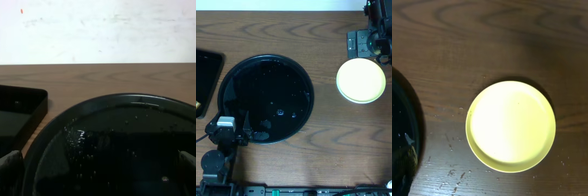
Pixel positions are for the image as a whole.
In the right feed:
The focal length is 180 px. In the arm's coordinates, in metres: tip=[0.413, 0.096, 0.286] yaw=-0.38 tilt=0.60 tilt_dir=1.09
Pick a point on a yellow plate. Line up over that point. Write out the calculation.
Yellow plate: at (511, 125)
Where the gripper would land: (492, 135)
Offset right in the picture ≈ 0.040 m
Offset up in the picture ≈ 0.022 m
Picture right, in the arm's axes = (cos(yaw), sin(yaw)) = (cos(-0.38), sin(-0.38)) = (0.929, -0.371)
Picture up, in the arm's axes = (-sin(yaw), cos(yaw)) = (0.371, 0.929)
Move = offset right × picture right + offset up × picture up = 0.040 × (0.929, -0.371) + 0.022 × (0.371, 0.929) = (0.045, 0.006) m
Target = tip + move = (0.413, 0.096) + (0.045, 0.006) = (0.458, 0.102) m
Distance to move = √(0.045² + 0.006²) = 0.045 m
Lined up already (within 0.02 m)? 0.045 ≥ 0.02, so no
